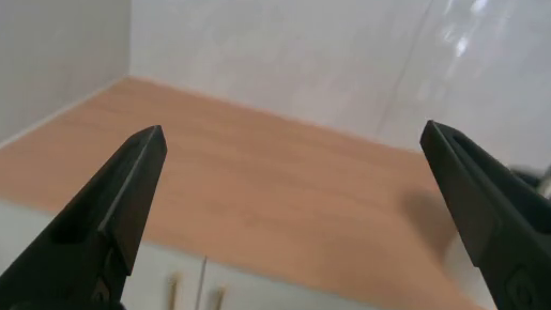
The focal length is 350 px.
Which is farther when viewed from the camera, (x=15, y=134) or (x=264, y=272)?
(x=15, y=134)

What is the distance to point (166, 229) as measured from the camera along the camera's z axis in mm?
525

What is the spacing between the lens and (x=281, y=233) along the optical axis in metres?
0.572

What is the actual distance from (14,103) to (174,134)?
0.295m

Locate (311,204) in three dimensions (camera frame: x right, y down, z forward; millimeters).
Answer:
(66, 93, 654)

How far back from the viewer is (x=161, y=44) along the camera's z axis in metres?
0.949

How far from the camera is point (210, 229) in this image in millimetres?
544

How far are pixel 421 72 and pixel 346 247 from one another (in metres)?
0.535

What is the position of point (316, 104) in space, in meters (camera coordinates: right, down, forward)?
(0.110, -0.140, 0.970)

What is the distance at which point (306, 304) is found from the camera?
1.794 feet

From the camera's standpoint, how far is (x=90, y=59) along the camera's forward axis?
798mm

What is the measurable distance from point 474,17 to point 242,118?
1.955ft

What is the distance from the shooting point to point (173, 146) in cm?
70.7

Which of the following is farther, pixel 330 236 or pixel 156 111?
pixel 156 111

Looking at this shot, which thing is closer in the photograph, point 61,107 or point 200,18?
point 61,107

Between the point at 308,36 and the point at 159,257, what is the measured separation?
62.8cm

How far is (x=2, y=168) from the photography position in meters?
0.560

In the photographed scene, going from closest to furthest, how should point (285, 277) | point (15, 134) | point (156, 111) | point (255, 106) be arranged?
point (285, 277) < point (15, 134) < point (156, 111) < point (255, 106)

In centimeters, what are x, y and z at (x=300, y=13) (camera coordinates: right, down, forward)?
(5.9, -34.8, 85.5)

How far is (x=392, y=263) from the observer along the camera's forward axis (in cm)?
57.2

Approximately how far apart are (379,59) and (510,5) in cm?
30.0

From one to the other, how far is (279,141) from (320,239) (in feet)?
1.027

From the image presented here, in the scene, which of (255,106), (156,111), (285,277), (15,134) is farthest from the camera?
(255,106)
